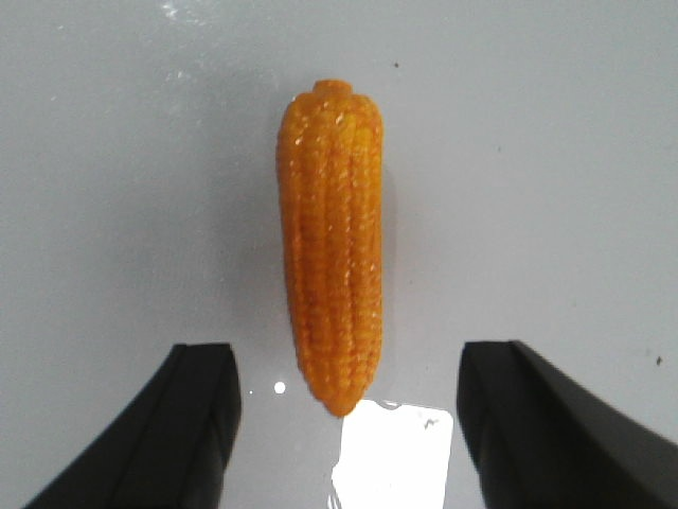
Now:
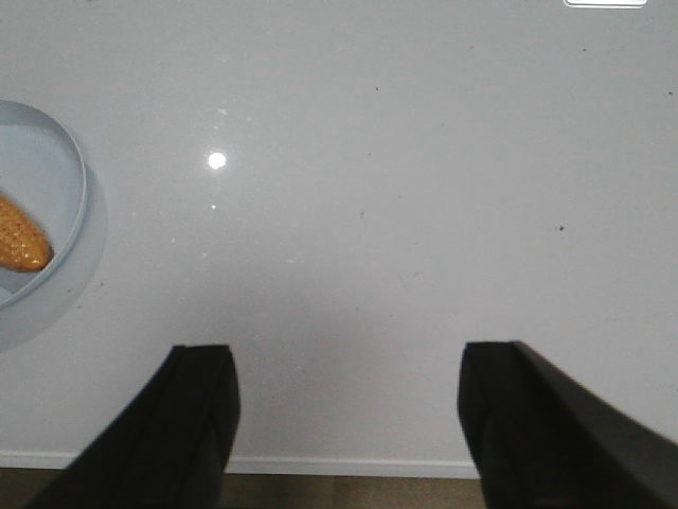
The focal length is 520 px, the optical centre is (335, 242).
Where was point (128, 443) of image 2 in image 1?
on the gripper
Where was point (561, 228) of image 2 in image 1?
[657, 359]
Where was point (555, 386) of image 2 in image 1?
on the gripper
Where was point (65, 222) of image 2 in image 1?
out of view
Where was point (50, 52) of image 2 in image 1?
out of view
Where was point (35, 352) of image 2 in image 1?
out of view
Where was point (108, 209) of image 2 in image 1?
out of view
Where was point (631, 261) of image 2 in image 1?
out of view
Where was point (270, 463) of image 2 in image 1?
out of view
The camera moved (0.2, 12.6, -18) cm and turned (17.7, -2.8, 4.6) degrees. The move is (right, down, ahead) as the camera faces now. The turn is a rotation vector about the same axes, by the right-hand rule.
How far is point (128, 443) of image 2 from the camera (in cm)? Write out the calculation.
In image 1: it moves with the camera, so can't triangulate
Estimated depth ≈ 8.0 cm
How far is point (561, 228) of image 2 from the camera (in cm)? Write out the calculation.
In image 1: (657, 359)
Lens distortion: small
Without the rotation = (657, 359) rotated by (-17.7, 2.8, -4.6) degrees = (754, 521)
Parallax in y = 521 - 228 = 293 px
Pixels from centre = 521 - 242 = 279 px
Depth = (focal length × move down - pixels from centre × move ahead) / parallax = (520 × 12.6 - 279 × (-18)) / 293 = (6552 - (-5022)) / 293 = 11574 / 293 = 39.5 cm
